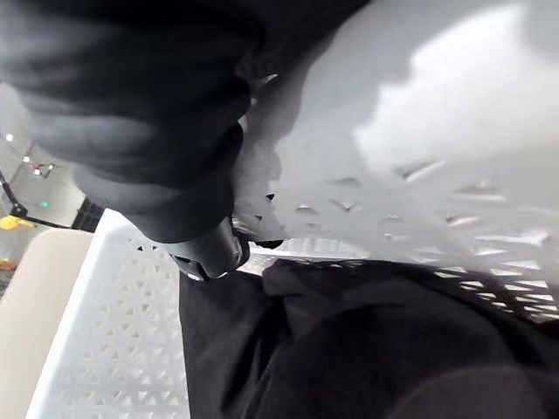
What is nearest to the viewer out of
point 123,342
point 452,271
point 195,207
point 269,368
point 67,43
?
point 67,43

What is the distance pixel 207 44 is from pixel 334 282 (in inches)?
4.03

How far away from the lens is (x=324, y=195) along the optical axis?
0.236 feet

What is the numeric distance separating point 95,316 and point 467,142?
0.652 ft

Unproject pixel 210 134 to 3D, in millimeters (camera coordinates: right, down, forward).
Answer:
(-13, -18, 56)

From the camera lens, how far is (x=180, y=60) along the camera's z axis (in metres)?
0.04

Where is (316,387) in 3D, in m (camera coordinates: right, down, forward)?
(0.017, 0.067, 0.104)

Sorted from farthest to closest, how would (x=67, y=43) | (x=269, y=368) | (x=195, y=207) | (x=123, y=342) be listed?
(x=123, y=342) > (x=269, y=368) > (x=195, y=207) > (x=67, y=43)

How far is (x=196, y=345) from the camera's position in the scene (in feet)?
0.51

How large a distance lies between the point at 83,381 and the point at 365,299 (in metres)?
0.17

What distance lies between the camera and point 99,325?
0.16 meters

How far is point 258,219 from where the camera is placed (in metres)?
0.09

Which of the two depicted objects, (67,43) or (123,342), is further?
(123,342)

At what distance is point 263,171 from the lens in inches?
2.93

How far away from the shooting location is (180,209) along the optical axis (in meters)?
0.06

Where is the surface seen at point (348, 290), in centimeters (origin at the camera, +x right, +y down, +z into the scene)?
(3.3, 3.1, 11.5)

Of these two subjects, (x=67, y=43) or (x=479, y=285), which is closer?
(x=67, y=43)

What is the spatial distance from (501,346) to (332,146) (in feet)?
0.31

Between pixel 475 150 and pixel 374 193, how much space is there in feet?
0.07

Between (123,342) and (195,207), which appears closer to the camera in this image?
(195,207)

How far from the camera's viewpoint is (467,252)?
0.08 m

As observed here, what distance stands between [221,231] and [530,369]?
0.355ft

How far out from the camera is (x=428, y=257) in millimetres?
89
